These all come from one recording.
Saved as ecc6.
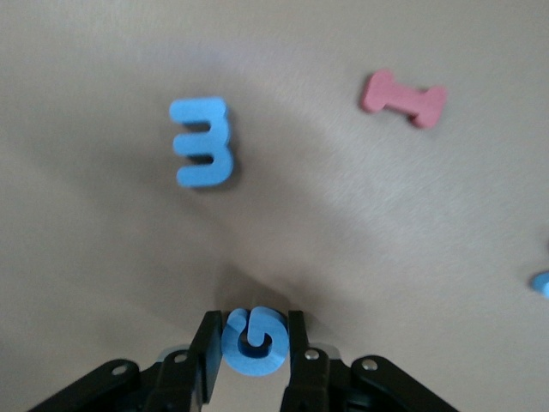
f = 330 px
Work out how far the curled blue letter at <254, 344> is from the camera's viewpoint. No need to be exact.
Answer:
~0.15 metres.
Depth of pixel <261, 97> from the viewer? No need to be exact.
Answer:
~0.14 metres.
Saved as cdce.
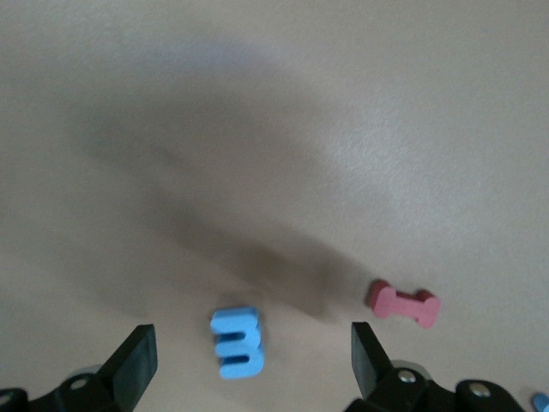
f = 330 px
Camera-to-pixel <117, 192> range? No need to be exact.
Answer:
~0.16 metres.
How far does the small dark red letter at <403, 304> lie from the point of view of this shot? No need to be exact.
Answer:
~0.16 metres.
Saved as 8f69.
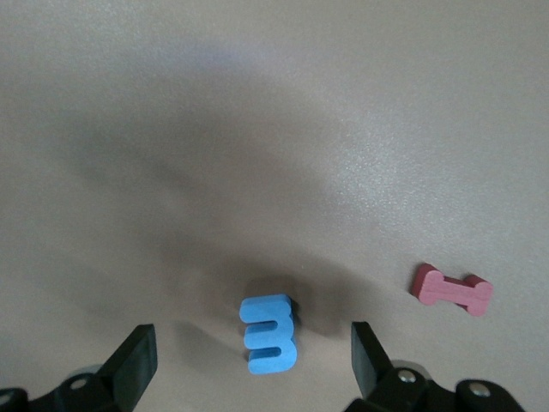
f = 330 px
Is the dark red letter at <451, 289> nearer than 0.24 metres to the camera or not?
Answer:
Yes.
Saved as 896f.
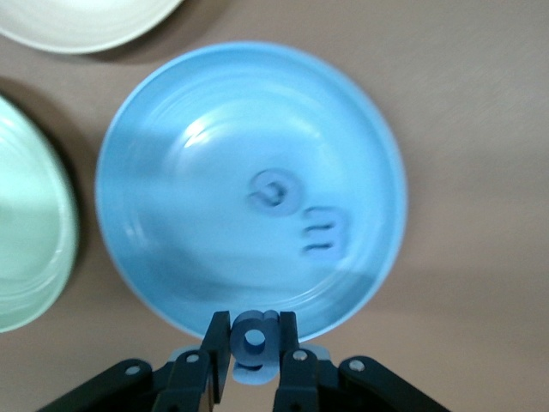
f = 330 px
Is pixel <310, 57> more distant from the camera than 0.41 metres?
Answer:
No.
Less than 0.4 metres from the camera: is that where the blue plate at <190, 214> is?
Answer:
Yes.
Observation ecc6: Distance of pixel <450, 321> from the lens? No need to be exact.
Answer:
~0.15 metres.
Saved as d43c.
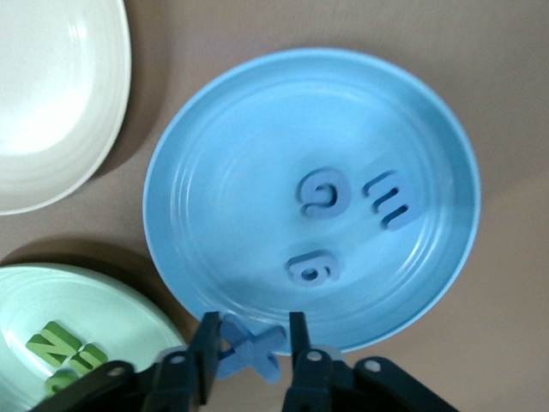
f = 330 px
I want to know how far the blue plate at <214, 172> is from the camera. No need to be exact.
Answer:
~0.20 metres.
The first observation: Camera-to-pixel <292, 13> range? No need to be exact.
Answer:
~0.14 metres.
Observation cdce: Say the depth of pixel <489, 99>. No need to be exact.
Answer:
~0.15 metres.
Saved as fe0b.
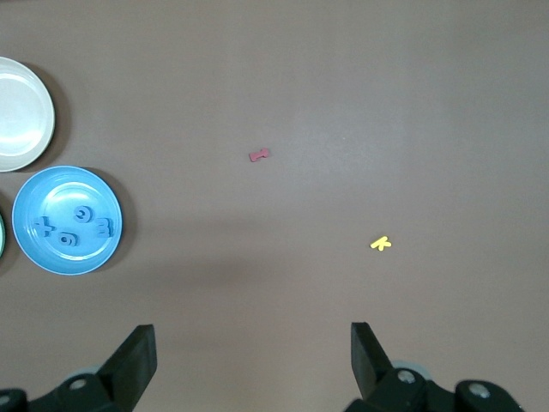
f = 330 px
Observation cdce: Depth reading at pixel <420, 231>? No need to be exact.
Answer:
~0.16 metres.
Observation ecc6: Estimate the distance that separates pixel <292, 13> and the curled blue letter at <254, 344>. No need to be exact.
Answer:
~0.14 metres.
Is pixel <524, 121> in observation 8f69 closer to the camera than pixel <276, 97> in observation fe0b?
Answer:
Yes.
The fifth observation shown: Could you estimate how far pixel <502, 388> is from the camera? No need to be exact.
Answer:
~0.29 metres.
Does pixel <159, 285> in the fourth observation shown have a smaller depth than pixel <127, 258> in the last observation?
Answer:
Yes.
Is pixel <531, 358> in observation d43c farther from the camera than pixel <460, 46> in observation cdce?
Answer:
Yes.
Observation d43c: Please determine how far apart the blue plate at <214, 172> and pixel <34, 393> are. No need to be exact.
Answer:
~0.24 metres.
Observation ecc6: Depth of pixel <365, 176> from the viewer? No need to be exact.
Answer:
~0.15 metres.
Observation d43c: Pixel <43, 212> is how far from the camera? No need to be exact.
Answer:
~0.22 metres.
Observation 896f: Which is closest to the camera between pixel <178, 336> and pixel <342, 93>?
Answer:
Pixel <342, 93>.
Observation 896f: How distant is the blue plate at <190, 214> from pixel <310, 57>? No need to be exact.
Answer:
~0.13 metres.
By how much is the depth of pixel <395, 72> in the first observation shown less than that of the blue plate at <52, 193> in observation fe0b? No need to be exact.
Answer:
0.46 metres.
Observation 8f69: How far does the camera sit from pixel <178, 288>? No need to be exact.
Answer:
~0.16 metres.
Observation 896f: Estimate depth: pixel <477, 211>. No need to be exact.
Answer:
~0.22 metres.
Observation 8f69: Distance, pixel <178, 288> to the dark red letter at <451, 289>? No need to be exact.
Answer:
~0.12 metres.
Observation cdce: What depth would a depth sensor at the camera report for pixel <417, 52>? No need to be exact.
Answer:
~0.14 metres.
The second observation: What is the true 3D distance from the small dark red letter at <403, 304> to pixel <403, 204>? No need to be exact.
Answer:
~0.05 metres.
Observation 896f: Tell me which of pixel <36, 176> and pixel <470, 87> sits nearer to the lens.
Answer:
Pixel <470, 87>.
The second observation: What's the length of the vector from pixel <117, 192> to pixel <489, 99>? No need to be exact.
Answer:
~0.18 metres.
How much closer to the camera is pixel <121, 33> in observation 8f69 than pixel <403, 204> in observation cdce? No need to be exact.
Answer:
0.02 metres.
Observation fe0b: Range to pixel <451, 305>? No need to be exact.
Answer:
~0.62 metres.
